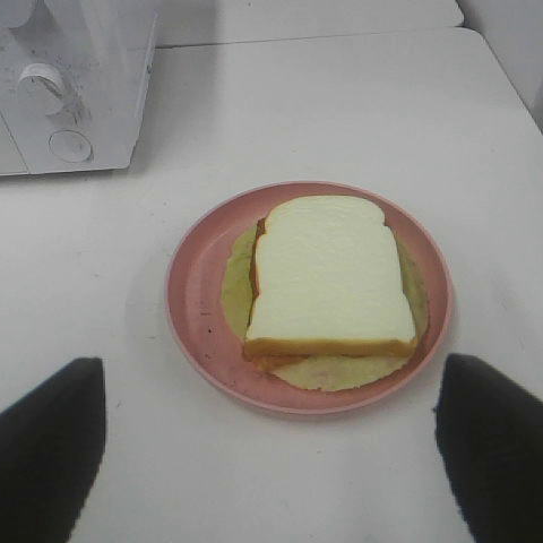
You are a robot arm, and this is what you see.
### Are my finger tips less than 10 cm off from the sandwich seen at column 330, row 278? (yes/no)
no

